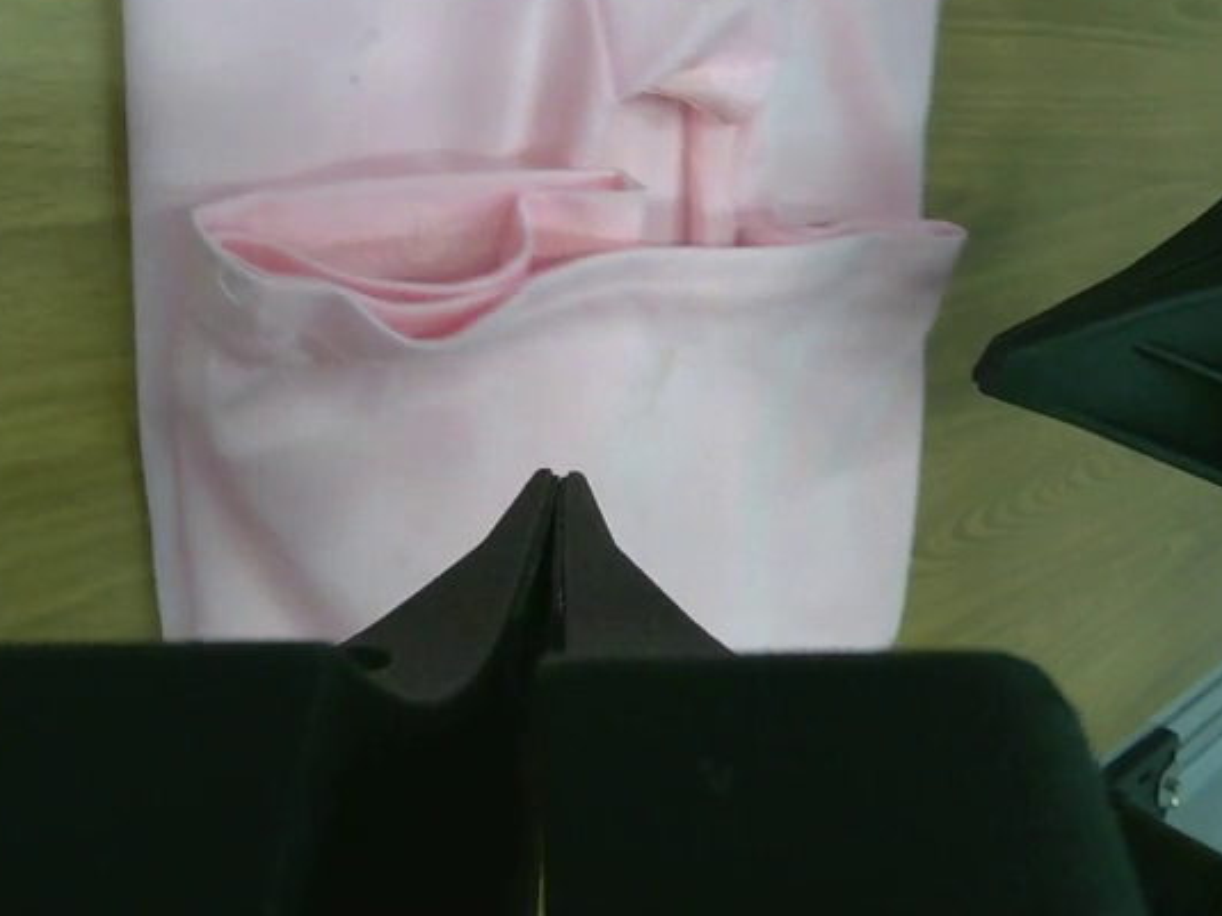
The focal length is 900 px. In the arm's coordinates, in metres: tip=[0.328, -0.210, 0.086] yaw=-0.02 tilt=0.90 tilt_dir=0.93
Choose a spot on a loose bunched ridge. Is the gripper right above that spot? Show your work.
Loose bunched ridge: at (542, 243)
Spot straight below the gripper: (385, 402)
Gap right in the image ≈ 0.042 m
Gap up in the image ≈ 0.035 m
Image right, in the arm's axes = (cos(yaw), sin(yaw)) = (cos(-0.02), sin(-0.02)) = (1.000, -0.020)
Image up, in the arm's axes = (-sin(yaw), cos(yaw)) = (0.020, 1.000)
Move = gap right × image right + gap up × image up = 0.042 × (1.000, -0.020) + 0.035 × (0.020, 1.000) = (0.043, 0.034) m
Target = tip + move = (0.328, -0.210) + (0.043, 0.034) = (0.371, -0.176) m
Distance to move = √(0.043² + 0.034²) = 0.055 m
Lined up (within 0.02 m)? 0.055 ≥ 0.02, so no
